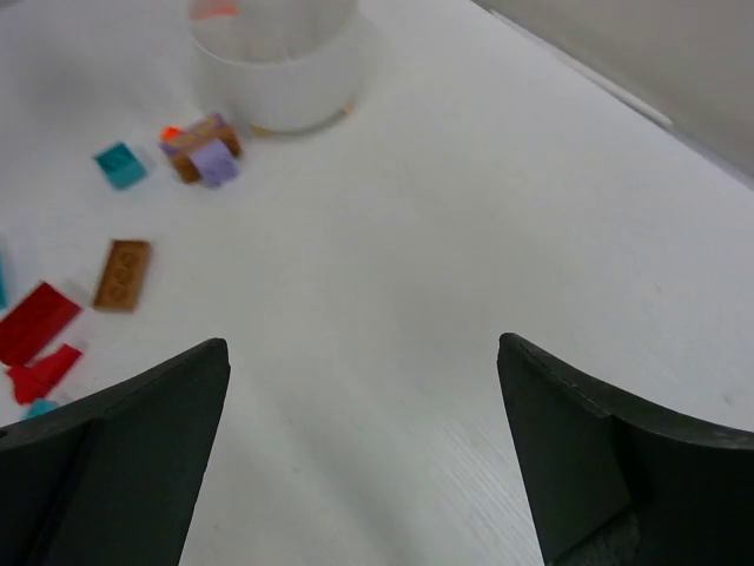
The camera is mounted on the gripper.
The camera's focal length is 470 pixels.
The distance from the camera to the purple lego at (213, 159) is 410 mm.
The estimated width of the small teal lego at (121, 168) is 30 mm.
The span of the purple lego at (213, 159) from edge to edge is 31 mm.
